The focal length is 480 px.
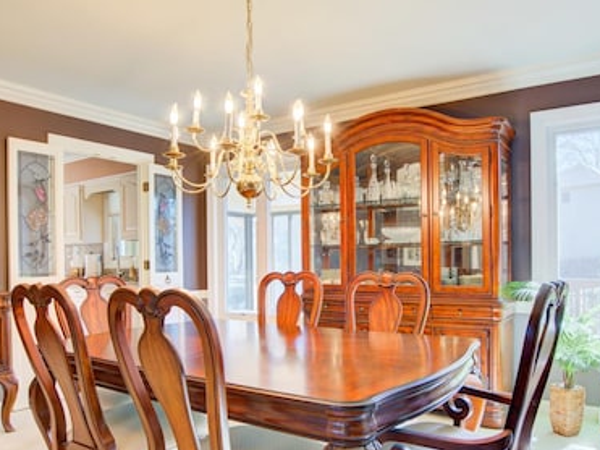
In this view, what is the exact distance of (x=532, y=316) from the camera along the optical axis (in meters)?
1.29

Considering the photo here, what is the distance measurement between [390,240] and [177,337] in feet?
6.33

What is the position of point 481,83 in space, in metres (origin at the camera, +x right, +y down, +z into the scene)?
(1.36, -1.05, 3.62)

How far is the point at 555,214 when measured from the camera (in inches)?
133

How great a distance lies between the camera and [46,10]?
2.74 metres

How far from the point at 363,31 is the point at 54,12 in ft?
5.47

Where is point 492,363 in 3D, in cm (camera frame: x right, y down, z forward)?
(127, 91, 303)

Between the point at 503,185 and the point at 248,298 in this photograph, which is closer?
the point at 503,185

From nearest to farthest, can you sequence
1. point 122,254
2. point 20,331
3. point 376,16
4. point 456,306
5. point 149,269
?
point 20,331, point 376,16, point 456,306, point 149,269, point 122,254

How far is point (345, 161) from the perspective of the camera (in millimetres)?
3851

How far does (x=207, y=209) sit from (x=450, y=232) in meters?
2.71

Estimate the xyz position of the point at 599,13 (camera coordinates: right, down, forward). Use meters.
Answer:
(1.63, -1.14, 2.62)

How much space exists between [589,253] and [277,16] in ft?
8.47

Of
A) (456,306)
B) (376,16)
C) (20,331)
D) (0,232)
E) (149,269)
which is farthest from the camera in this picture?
(149,269)

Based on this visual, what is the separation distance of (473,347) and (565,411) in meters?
1.38

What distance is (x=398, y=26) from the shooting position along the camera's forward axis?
283 centimetres

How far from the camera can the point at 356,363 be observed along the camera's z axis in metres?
1.70

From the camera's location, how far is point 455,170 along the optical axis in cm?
344

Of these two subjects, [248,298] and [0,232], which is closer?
[0,232]

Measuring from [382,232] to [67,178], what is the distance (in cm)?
489

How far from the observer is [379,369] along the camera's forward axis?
62.3 inches

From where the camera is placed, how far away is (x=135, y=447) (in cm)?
187
